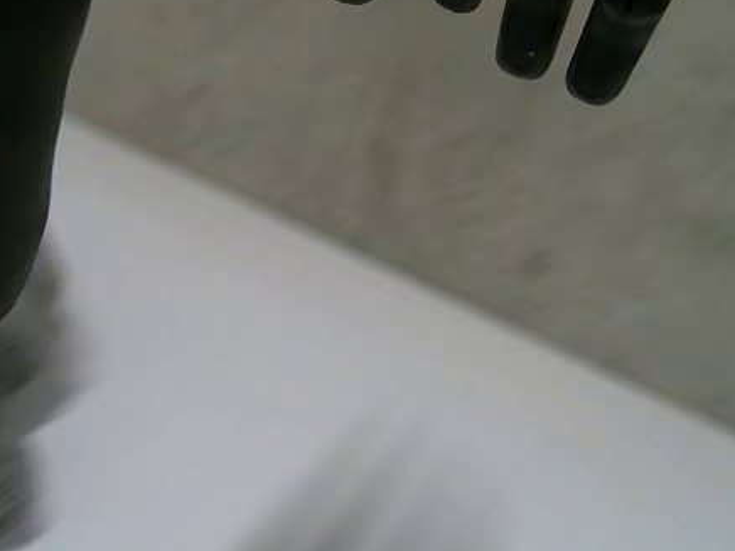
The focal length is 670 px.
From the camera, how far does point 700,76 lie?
1.856 ft

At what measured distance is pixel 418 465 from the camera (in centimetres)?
42.6

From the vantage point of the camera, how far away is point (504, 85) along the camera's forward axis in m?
0.625

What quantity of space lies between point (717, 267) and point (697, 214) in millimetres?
49

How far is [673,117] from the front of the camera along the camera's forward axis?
58.0 centimetres

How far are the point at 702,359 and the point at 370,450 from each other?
357mm

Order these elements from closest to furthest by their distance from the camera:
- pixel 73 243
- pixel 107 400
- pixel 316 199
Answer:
pixel 107 400 → pixel 73 243 → pixel 316 199

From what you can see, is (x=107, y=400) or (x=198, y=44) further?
(x=198, y=44)

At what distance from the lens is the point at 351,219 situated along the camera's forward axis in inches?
28.09

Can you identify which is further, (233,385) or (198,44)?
(198,44)

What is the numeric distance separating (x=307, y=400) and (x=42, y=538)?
0.631 feet

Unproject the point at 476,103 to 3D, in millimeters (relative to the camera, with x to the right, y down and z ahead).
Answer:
(104, -166, 639)

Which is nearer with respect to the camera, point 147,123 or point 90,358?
point 90,358

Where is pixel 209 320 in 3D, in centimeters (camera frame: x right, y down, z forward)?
(-11.9, 3.4, 49.9)

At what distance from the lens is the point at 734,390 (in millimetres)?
612

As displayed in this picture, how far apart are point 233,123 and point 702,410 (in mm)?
555

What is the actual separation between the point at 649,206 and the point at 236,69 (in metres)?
0.449

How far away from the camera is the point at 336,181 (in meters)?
0.710

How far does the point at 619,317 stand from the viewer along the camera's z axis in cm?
63.4

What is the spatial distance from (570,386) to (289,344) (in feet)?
0.850

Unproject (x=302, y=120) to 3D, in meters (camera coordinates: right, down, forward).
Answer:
(-0.071, -0.168, 0.710)

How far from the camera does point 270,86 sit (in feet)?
2.342

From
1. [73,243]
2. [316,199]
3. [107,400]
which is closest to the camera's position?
[107,400]
